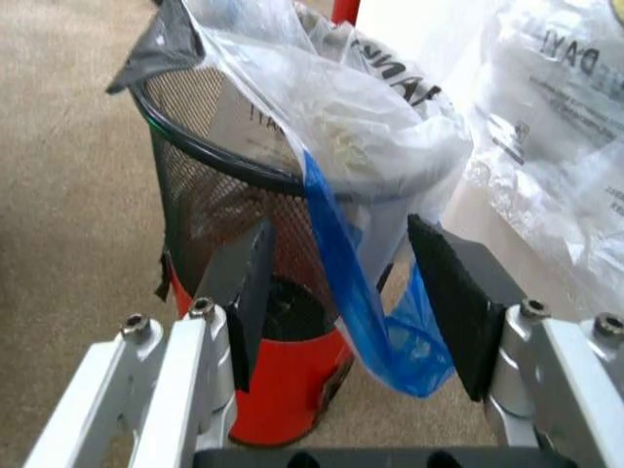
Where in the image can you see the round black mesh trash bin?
(211, 194)

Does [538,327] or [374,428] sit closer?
[538,327]

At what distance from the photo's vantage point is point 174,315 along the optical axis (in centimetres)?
40.2

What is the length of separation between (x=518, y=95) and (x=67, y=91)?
0.803 meters

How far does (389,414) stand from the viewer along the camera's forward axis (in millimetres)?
385

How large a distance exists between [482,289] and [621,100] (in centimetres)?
25.7

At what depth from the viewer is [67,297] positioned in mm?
381

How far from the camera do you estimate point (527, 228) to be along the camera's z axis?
286 mm

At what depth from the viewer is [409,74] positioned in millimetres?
244

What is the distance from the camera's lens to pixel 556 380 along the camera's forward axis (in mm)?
66

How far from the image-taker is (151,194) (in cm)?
52.6

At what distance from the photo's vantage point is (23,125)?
560 millimetres

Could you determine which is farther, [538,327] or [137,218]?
[137,218]

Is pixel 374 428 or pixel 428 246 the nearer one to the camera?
pixel 428 246

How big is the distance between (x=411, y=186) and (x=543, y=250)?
183 millimetres

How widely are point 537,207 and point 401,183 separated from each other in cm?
19.8

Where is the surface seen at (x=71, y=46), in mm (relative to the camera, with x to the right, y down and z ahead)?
(-593, -356, 789)

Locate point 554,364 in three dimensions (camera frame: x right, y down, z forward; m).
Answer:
(0.052, 0.020, 0.066)
